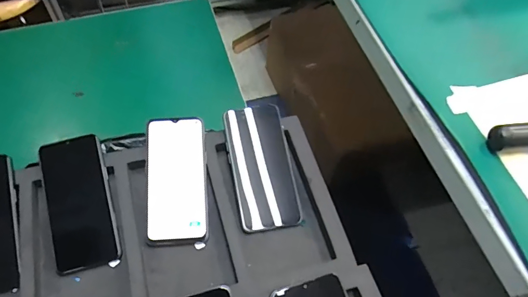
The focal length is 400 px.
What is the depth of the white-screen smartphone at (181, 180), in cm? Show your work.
Edge pixels: (178, 118), (178, 242)
Real size parallel to the image plane ≈ 15.6 cm
Apparent size = 242 - 118 = 124 px
Distance = focal length × real size / apparent size = 400 × 15.6 / 124 = 50.3 cm
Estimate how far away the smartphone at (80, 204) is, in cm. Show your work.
Edge pixels: (66, 139), (90, 269)
Real size parallel to the image plane ≈ 15.9 cm
Apparent size = √((90 - 66)² + (269 - 139)²) = 132 px
Distance = focal length × real size / apparent size = 400 × 15.9 / 132 = 48.2 cm
